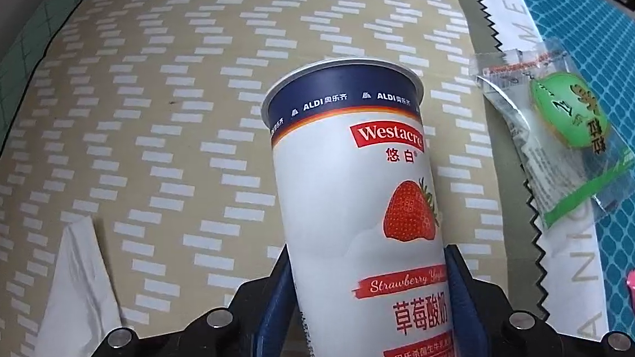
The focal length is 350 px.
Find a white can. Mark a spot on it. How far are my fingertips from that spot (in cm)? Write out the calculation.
Where the fingertips would meet: at (367, 260), depth: about 13.1 cm
White can: at (345, 121), depth: about 9.2 cm
Ahead = object depth - fingertip depth = 9.2 - 13.1 = -3.9 cm
Right of the fingertips: about -0.6 cm
Down from the fingertips: about -4.8 cm
Straight-line distance = sqrt(ahead^2 + right^2 + down^2) = sqrt((-3.9)^2 + (-0.6)^2 + (-4.8)^2) = 6.2 cm
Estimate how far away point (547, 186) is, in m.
0.15
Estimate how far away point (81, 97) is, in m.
0.14
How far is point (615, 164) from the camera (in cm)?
15.1
